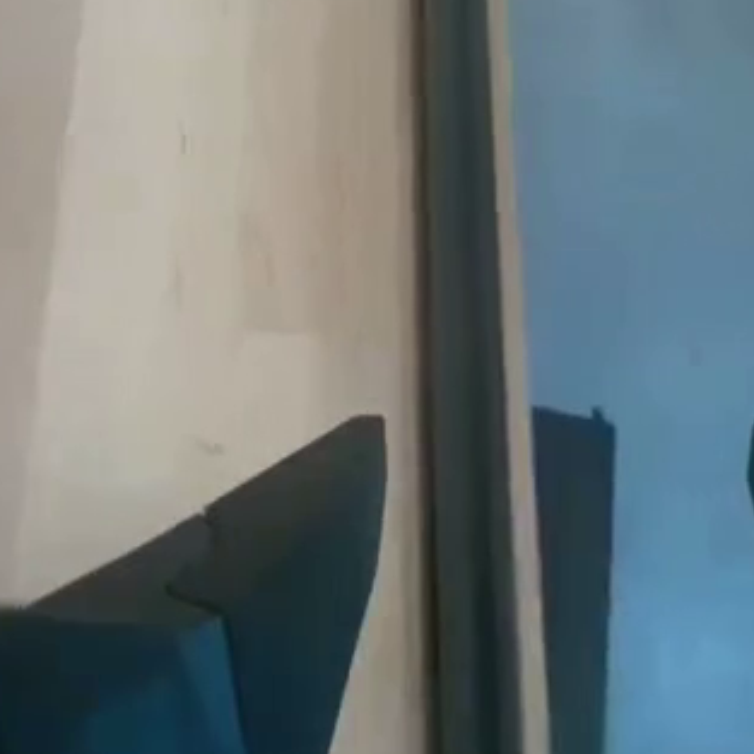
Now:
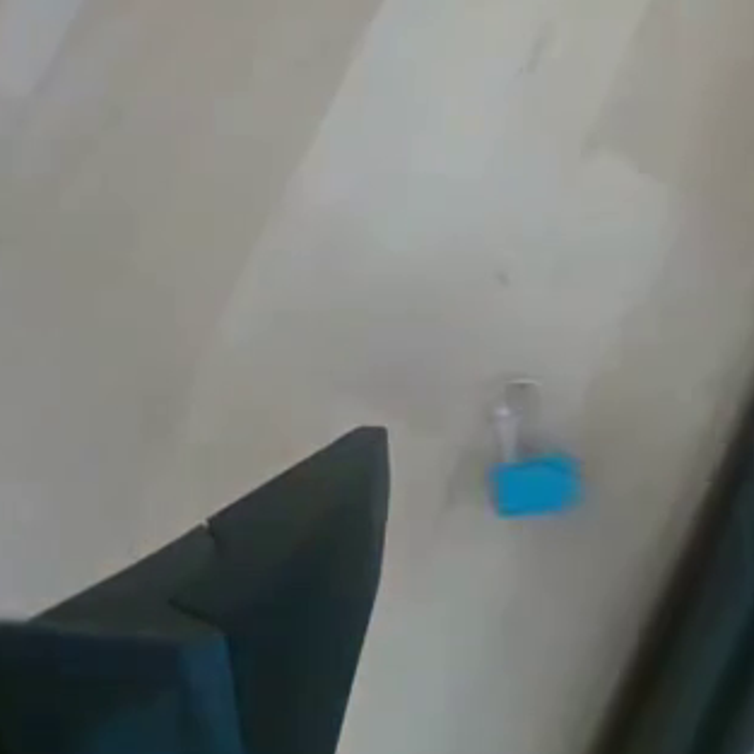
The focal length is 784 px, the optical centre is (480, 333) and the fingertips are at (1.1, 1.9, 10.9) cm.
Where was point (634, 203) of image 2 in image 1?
[287, 358]
